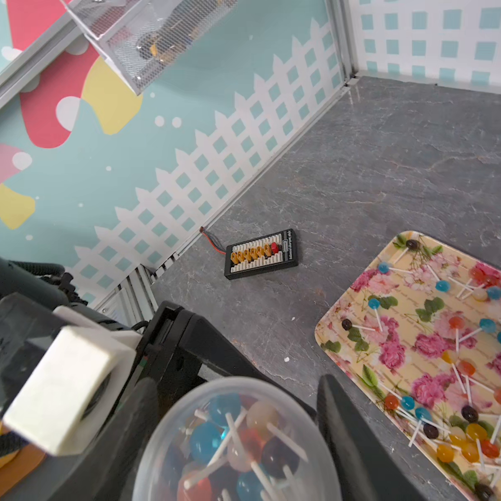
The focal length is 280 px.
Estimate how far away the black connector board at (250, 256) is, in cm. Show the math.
Physical size ≈ 14.4 cm
Edges: (225, 262), (297, 246)
Apparent size = √((297 - 225)² + (262 - 246)²) = 74 px
Distance = focal length × physical size / apparent size = 280 × 14.4 / 74 = 54.5 cm
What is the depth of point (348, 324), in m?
0.395
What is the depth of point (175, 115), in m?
0.602
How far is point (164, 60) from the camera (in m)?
0.417
